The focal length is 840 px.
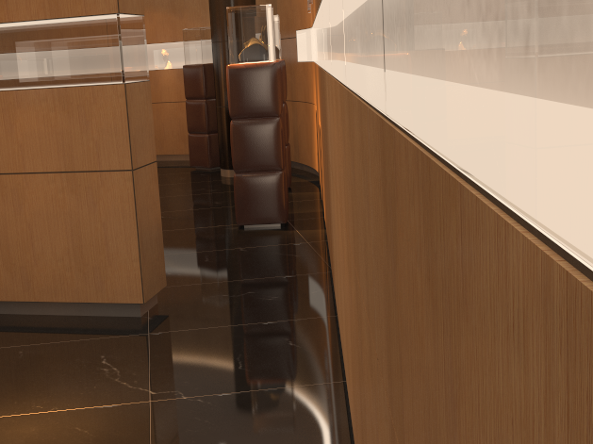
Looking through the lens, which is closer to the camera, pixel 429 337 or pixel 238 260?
pixel 429 337

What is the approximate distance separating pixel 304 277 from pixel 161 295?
102cm

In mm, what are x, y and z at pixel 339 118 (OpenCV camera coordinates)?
(155, -374, 3022)

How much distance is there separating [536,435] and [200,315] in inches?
187

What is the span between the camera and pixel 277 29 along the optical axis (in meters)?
9.38

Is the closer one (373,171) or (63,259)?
(373,171)

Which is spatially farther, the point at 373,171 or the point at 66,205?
the point at 66,205

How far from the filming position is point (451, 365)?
781 millimetres

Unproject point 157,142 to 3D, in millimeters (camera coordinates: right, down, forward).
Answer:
(-2211, -1264, 13194)

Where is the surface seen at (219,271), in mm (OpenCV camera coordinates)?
(-575, 370, 6189)

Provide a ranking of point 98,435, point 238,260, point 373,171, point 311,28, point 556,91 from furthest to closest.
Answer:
1. point 311,28
2. point 238,260
3. point 98,435
4. point 373,171
5. point 556,91

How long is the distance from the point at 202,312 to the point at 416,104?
4.38 metres

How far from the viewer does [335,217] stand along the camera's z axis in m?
4.24

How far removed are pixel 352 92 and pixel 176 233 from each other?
5.59 metres

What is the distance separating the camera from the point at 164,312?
526 centimetres

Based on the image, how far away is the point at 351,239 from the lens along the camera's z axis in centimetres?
263

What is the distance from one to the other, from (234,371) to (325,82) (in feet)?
5.61

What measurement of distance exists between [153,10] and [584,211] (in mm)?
13011

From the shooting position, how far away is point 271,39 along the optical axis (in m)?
7.36

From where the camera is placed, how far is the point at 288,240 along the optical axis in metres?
7.11

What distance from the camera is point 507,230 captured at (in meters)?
0.53

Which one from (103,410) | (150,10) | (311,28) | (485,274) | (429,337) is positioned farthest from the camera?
(150,10)

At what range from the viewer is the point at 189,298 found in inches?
218
